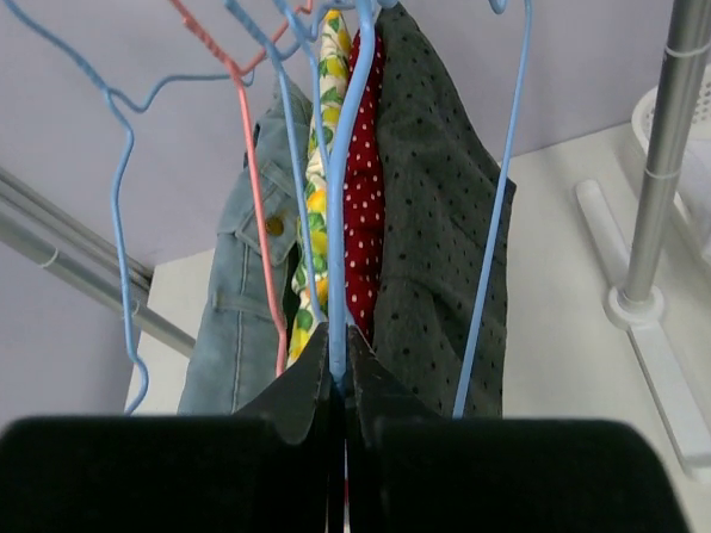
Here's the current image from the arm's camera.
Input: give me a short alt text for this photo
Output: clothes hanging among blue and pink hangers, seen from above a dark gripper.
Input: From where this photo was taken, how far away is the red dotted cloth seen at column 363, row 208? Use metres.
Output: 0.328 meters
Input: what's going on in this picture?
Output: a dark gripper is in front of some hanging clothes, including a denim piece and a few patterned fabrics, with blue and pink hangers around and grey metal poles on the sides.
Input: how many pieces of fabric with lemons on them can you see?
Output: just one
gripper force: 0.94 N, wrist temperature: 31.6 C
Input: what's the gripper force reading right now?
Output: 0.94 N
